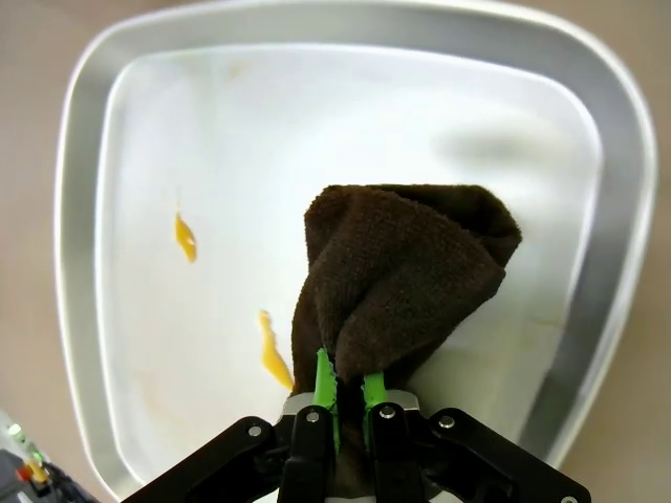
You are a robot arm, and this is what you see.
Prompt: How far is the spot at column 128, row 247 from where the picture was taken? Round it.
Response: Roughly 0.21 metres from the viewpoint.

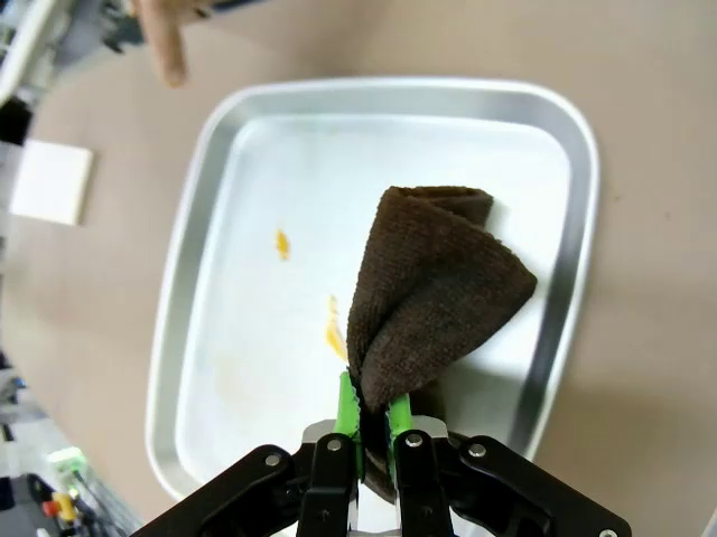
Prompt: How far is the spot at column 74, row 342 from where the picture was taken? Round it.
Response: Roughly 0.46 metres from the viewpoint.

